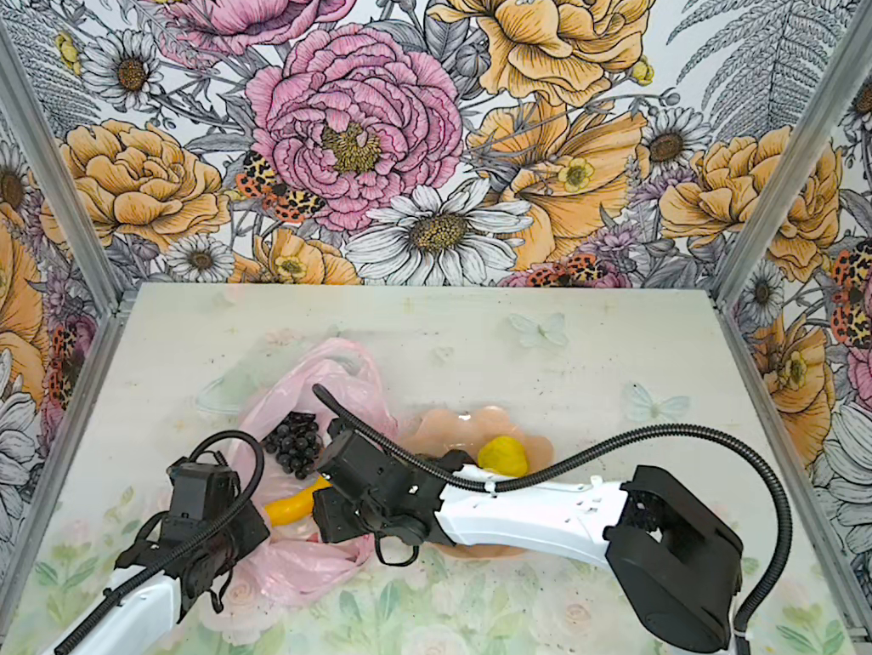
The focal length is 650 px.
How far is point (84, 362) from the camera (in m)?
1.190
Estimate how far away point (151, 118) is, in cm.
100.1
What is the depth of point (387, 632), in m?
0.843
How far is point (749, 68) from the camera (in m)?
0.950
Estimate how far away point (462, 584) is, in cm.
88.6
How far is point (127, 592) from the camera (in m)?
0.570
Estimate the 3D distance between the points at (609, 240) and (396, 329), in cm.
42.6
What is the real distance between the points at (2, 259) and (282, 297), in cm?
47.2
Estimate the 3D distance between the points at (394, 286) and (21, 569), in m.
0.779
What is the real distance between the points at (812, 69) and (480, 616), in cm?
91.9
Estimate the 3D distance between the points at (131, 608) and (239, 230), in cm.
76.1
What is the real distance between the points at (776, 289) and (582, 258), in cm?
33.3
